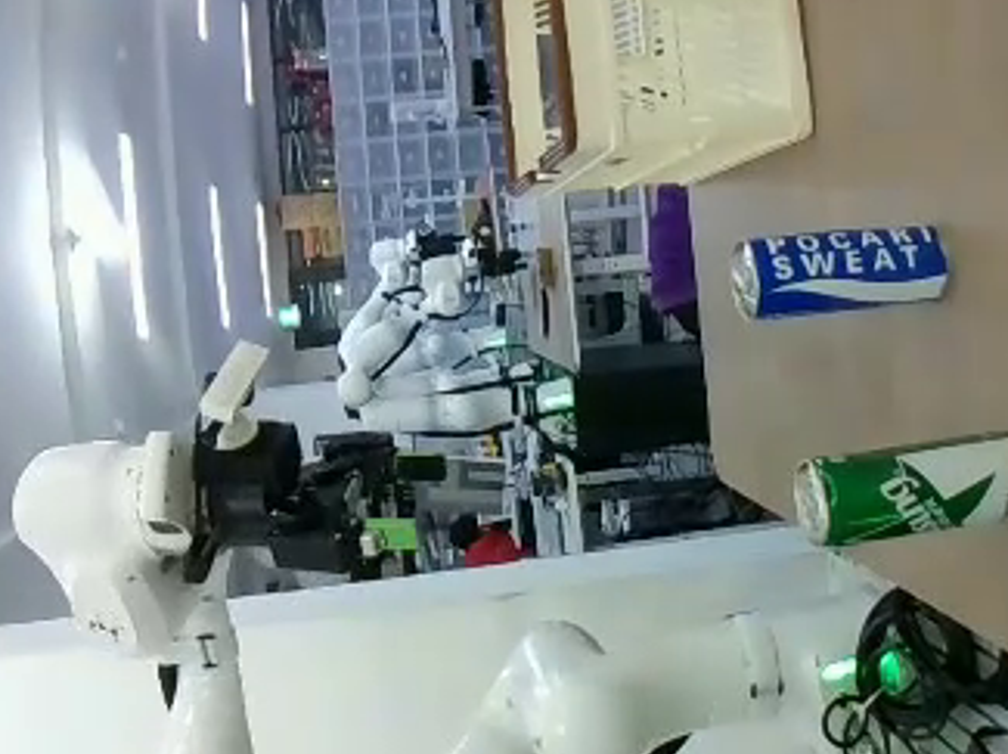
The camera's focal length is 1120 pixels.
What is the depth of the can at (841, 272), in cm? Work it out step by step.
Physical size ≈ 5.0 cm
Edge pixels: (837, 230), (845, 307)
Size in pixels = √((845 − 837)² + (307 − 230)²) = 77 px
Depth = focal length × physical size ÷ size in pixels = 1120 × 5.0 ÷ 77 = 72.7 cm
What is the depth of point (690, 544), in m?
2.50
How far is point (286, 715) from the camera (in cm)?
195.6
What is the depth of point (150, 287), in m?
4.66
